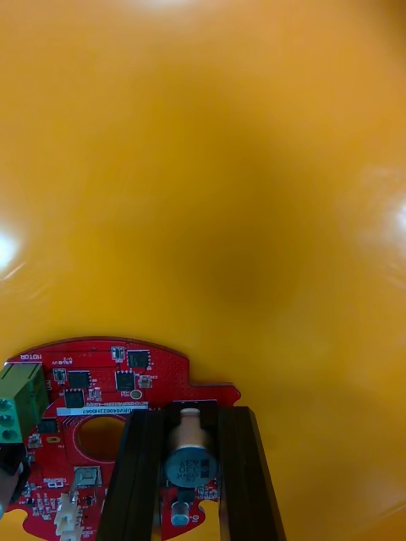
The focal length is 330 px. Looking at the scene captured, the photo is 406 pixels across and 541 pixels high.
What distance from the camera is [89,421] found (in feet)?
0.353

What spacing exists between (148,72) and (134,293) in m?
0.055

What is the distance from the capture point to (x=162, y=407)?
0.349 ft

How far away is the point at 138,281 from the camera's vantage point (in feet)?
0.300

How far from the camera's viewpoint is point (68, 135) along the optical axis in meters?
0.074

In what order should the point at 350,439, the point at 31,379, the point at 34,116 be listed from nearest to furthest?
the point at 34,116
the point at 31,379
the point at 350,439

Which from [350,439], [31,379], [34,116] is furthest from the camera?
[350,439]

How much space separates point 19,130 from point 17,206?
1.8 centimetres

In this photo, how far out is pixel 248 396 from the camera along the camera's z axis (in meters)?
0.113

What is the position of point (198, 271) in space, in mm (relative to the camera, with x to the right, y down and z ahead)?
(1, 3, 91)

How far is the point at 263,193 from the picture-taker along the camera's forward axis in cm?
8.2

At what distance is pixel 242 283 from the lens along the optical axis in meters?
0.093

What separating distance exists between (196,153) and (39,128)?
3.5 cm

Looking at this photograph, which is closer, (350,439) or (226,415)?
(226,415)

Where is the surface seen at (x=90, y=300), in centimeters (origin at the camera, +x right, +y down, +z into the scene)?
(-2.9, 1.1, 9.3)

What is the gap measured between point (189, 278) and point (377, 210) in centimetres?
5.2

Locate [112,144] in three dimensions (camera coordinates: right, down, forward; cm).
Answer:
(-1.9, -2.7, 7.5)

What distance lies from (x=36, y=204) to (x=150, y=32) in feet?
0.151

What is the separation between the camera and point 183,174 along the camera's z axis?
3.10 inches

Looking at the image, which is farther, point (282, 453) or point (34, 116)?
point (282, 453)

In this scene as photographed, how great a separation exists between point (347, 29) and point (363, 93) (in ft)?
0.043

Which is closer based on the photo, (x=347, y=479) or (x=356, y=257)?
(x=356, y=257)

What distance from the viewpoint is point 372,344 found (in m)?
0.105
